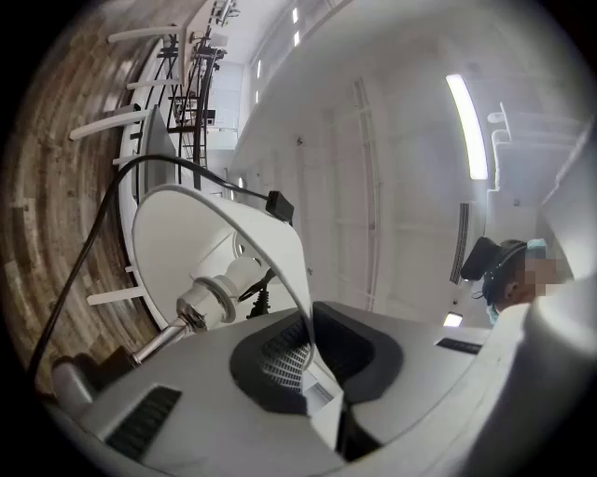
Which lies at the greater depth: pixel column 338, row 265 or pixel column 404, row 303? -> pixel column 338, row 265
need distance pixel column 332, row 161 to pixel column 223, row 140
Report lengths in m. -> about 6.46 m
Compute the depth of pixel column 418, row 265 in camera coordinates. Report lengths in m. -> about 1.93 m
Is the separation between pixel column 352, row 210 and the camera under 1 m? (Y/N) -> N
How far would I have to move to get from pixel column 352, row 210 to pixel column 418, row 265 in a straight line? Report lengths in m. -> about 1.69 m
